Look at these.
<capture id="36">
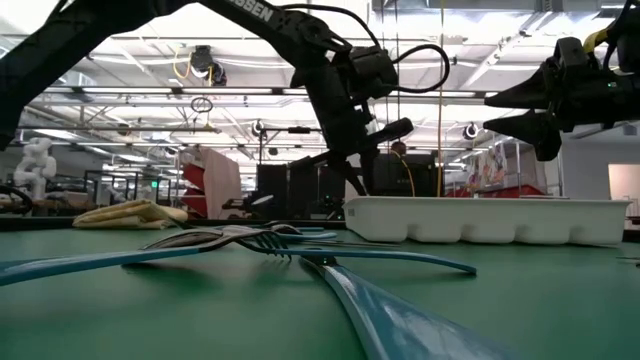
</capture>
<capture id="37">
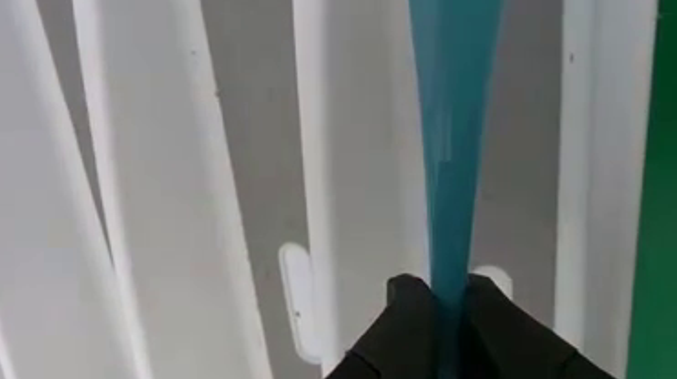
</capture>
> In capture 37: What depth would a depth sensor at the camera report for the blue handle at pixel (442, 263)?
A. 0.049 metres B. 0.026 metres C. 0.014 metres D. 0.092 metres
D. 0.092 metres
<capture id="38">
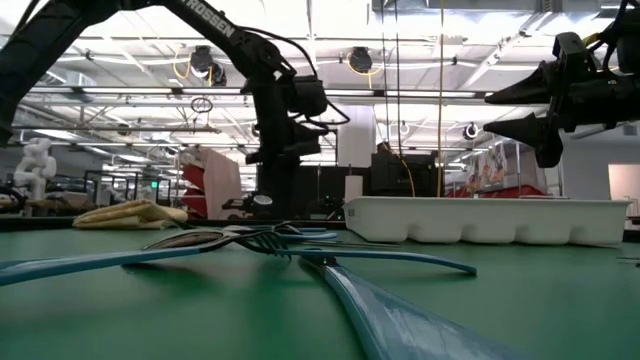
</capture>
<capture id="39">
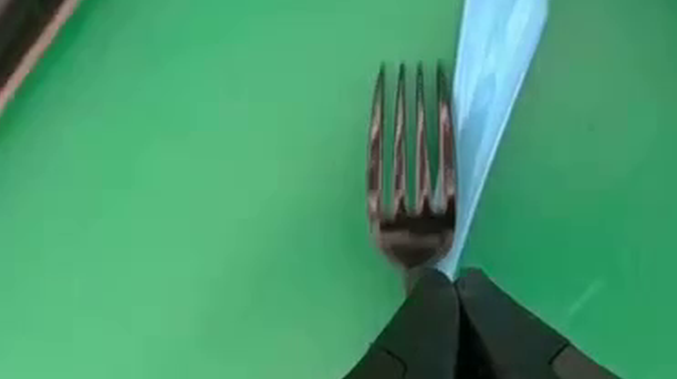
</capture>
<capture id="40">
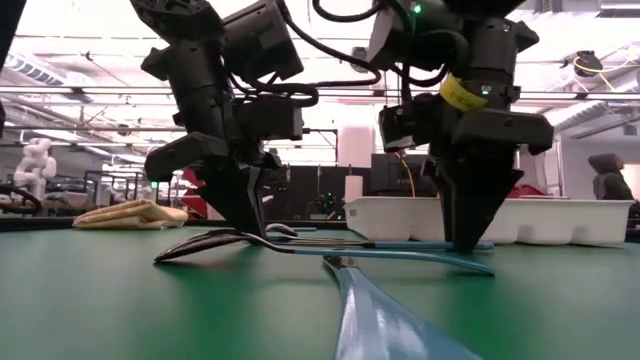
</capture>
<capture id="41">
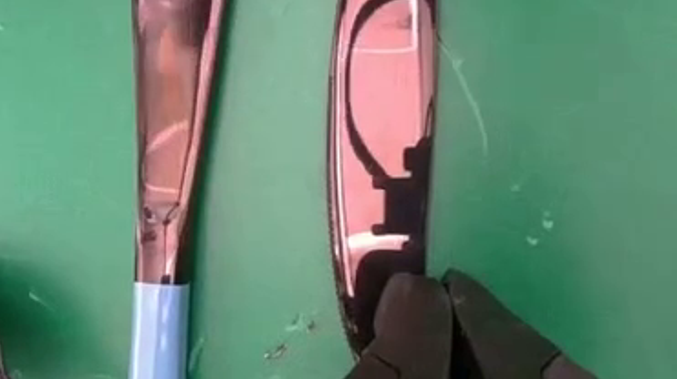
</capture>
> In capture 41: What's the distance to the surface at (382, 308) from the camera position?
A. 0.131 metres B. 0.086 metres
B. 0.086 metres
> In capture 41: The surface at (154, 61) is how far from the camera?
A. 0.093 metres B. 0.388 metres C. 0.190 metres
A. 0.093 metres
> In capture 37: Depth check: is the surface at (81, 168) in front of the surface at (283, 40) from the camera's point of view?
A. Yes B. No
B. No
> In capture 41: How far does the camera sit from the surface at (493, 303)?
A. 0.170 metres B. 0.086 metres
B. 0.086 metres
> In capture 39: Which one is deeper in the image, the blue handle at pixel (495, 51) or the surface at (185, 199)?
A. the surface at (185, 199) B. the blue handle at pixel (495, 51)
A. the surface at (185, 199)
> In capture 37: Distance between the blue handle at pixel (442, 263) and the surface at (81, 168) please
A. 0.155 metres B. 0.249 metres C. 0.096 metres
A. 0.155 metres
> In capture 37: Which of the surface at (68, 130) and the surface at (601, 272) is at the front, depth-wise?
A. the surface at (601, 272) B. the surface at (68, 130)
A. the surface at (601, 272)
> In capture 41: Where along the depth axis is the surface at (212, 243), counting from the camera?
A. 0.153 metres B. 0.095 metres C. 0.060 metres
B. 0.095 metres
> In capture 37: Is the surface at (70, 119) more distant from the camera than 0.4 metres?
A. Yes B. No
B. No
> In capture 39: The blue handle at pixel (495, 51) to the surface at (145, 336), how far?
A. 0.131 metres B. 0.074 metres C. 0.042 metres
A. 0.131 metres
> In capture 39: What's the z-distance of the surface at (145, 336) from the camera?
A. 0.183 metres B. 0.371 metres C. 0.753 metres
A. 0.183 metres
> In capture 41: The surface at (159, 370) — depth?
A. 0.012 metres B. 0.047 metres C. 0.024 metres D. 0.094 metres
D. 0.094 metres
